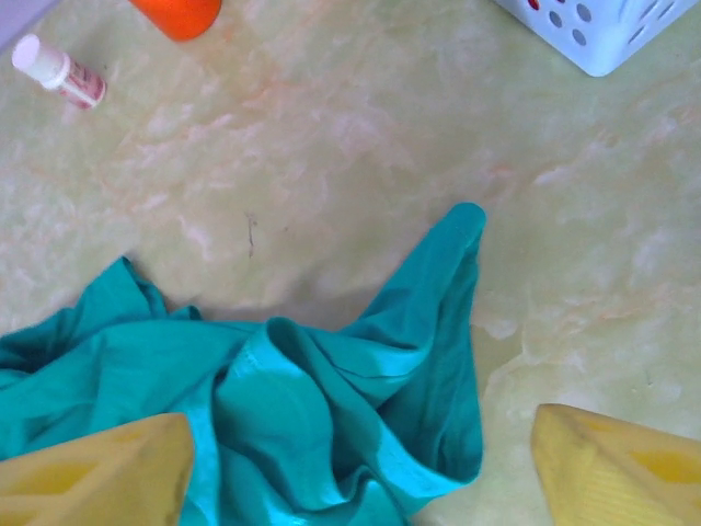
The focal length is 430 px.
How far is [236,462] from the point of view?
0.189m

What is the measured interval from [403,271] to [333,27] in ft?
0.541

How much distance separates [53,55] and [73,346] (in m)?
0.197

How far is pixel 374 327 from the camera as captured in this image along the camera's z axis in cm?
19.6

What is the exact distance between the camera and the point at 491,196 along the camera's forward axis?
211mm

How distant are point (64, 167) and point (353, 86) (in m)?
0.235

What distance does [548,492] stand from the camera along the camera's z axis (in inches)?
3.43

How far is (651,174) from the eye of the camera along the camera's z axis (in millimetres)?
189

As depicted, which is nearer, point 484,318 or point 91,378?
point 484,318

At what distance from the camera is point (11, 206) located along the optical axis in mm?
334

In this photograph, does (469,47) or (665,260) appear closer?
(665,260)

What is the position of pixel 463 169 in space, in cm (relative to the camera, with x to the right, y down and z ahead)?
(5.7, -4.8, 21.9)

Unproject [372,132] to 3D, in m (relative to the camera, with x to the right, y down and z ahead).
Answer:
(0.011, -0.074, 0.240)

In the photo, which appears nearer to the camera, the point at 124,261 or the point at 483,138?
the point at 483,138

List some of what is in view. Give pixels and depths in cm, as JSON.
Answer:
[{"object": "teal t-shirt", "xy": [330, 407], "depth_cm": 18.6}]

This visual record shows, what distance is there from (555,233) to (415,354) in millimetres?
87

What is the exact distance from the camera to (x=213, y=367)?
0.229 metres

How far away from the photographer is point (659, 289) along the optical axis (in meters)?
0.179
